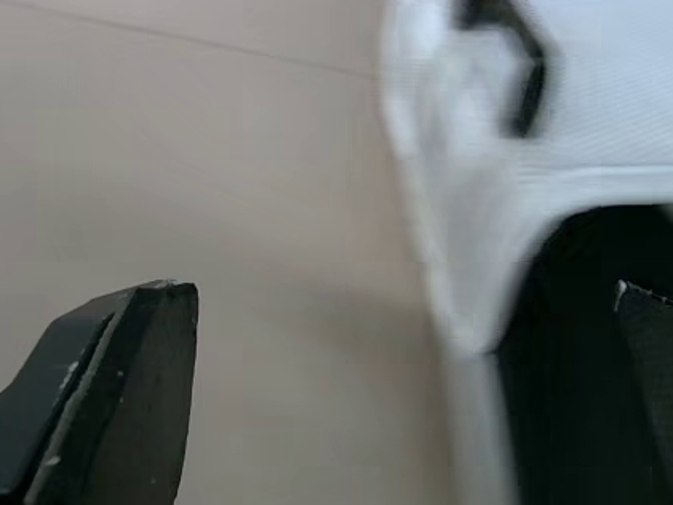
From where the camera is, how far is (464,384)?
0.129 meters

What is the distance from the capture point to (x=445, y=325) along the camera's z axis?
0.138 metres

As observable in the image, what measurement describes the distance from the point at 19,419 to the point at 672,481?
0.262 ft

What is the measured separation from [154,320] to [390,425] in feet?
0.199

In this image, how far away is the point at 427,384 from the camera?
0.129m

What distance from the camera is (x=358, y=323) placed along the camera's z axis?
0.137 metres

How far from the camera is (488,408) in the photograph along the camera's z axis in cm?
12.4

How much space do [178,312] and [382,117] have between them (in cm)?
9.5

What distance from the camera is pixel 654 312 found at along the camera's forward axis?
0.293ft

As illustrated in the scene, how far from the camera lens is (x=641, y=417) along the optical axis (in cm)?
10.3

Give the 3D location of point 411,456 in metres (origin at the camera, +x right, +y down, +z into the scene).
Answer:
(0.014, 0.039, 0.119)

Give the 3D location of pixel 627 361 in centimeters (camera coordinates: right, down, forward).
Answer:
(5.0, 1.9, 10.7)

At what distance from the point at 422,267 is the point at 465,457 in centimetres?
4.3

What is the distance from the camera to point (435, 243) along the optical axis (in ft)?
0.477

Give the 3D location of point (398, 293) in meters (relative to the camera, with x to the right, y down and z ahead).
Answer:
(0.014, 0.009, 0.141)

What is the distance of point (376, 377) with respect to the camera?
129 millimetres

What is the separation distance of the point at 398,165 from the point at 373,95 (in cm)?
2.5
